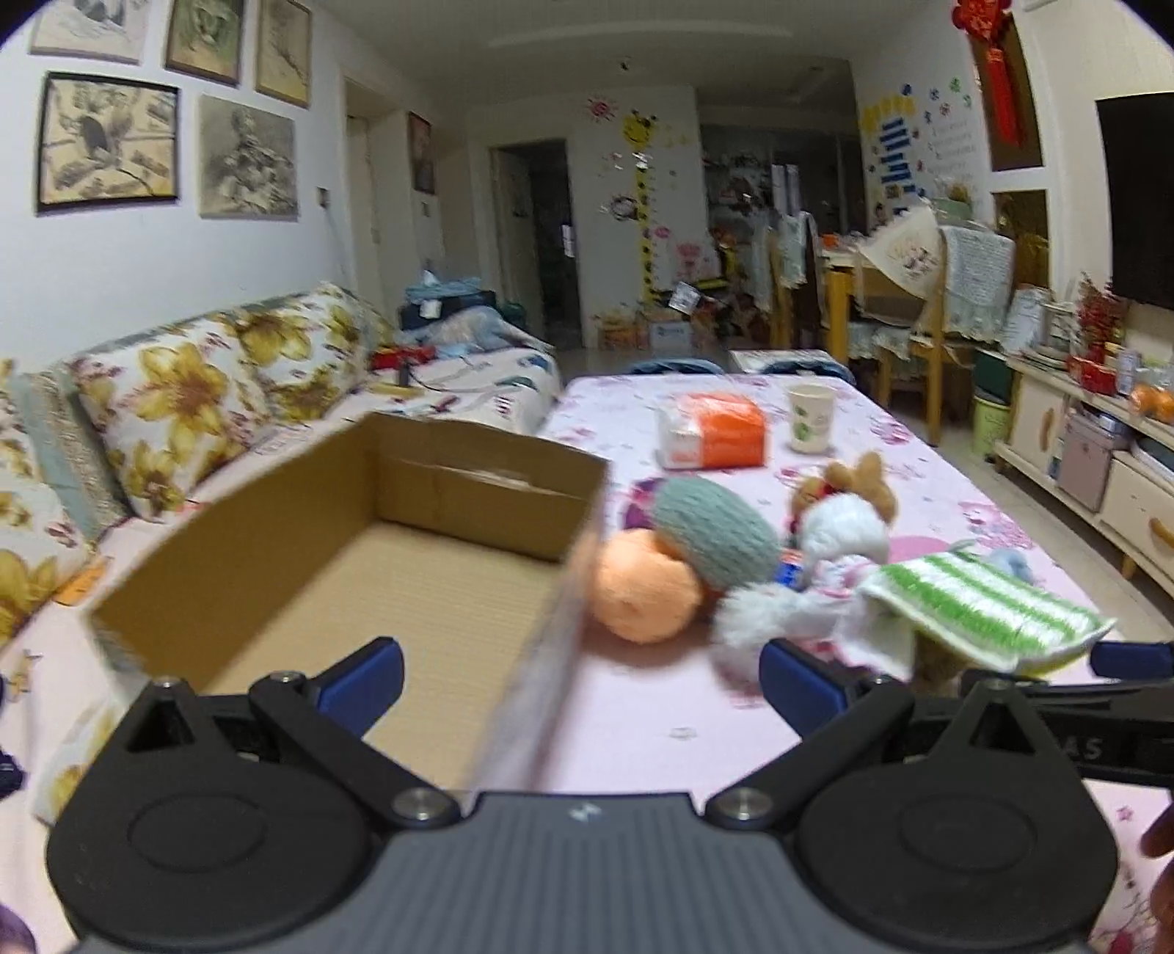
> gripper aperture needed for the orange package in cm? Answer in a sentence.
The orange package measures 11.6 centimeters across.
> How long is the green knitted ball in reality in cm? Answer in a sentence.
The longest side of the green knitted ball is approximately 8.8 centimeters.
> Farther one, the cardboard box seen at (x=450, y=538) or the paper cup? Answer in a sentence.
Depth comparison of the cardboard box seen at (x=450, y=538) and the paper cup: the farther is the paper cup.
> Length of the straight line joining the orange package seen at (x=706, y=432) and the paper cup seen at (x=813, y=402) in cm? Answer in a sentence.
From the orange package seen at (x=706, y=432) to the paper cup seen at (x=813, y=402) it is 14.0 centimeters.
